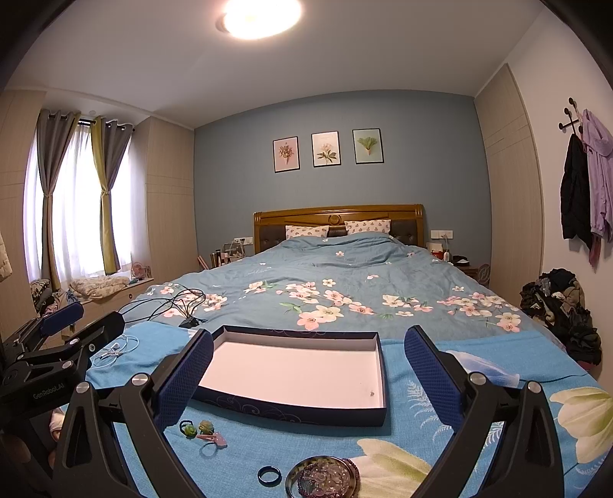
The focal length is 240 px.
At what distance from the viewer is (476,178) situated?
6.319 ft

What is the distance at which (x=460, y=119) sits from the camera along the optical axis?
1.824 metres

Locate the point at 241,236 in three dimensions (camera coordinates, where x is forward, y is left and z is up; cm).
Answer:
(274.4, 80.1, 34.8)

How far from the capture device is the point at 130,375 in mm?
282

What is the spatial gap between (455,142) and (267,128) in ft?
7.019

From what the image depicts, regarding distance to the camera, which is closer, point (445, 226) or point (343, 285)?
point (343, 285)

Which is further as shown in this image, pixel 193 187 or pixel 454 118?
pixel 193 187

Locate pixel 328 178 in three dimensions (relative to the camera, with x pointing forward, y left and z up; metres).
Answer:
(2.356, -0.222, 0.913)

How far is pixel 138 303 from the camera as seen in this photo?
0.891m

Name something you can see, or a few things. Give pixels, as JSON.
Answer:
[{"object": "dark blue ring", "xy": [269, 476]}]

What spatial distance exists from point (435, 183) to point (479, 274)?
1089 millimetres

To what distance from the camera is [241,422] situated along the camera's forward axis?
0.229 m

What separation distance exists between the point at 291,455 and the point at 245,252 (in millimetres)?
2672

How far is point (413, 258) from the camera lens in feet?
5.201

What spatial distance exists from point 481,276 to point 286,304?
2.372 meters

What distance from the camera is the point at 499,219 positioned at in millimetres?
1787

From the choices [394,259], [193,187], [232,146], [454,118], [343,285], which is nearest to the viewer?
[343,285]

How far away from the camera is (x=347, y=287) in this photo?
3.343 ft
